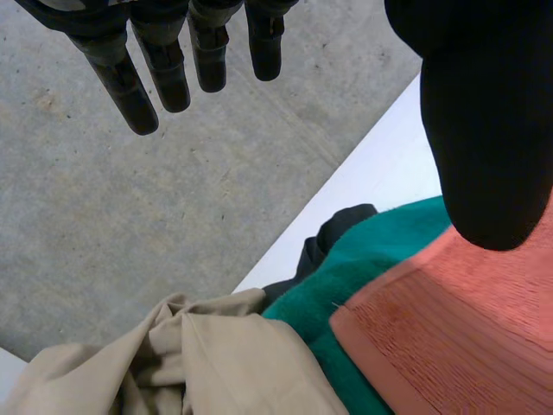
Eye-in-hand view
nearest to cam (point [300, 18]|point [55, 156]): Point [55, 156]
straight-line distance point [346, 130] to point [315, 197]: 14.1 centimeters
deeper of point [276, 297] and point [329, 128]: Point [329, 128]
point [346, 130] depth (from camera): 62.7 centimeters
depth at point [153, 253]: 55.5 centimeters
